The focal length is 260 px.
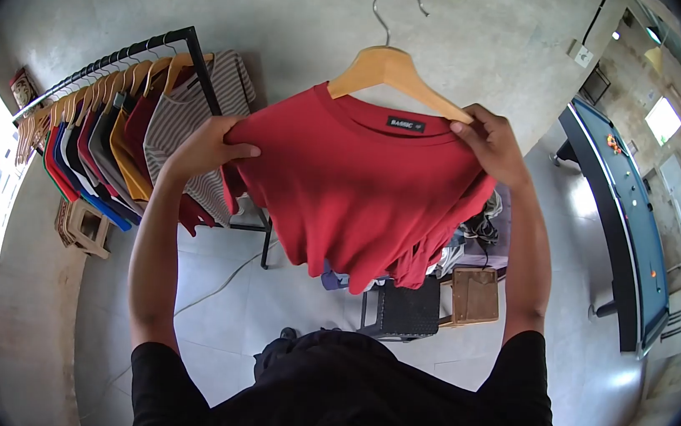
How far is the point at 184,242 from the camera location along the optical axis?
4.875ft

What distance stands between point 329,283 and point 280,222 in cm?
51.5

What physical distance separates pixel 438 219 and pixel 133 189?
0.914m

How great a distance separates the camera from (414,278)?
89.8cm

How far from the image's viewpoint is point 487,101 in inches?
33.80

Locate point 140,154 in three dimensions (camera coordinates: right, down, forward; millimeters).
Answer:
(-551, -161, 533)

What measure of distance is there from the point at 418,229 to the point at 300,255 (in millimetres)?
373

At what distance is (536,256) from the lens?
0.970 ft

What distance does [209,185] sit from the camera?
0.852 metres

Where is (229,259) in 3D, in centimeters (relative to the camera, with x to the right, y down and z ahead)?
(-70.4, 29.7, 149.8)

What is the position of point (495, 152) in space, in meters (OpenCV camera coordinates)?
(0.201, -0.079, 0.282)

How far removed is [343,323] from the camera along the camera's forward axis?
1.397 m

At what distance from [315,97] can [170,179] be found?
0.705 ft

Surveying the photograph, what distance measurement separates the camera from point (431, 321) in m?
1.015

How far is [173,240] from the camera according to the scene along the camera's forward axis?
303mm

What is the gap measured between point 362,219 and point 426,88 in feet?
1.065

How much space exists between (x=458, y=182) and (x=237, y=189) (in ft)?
1.378

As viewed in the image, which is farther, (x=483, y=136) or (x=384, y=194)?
(x=384, y=194)

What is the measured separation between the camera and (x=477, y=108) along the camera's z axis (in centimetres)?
28.0
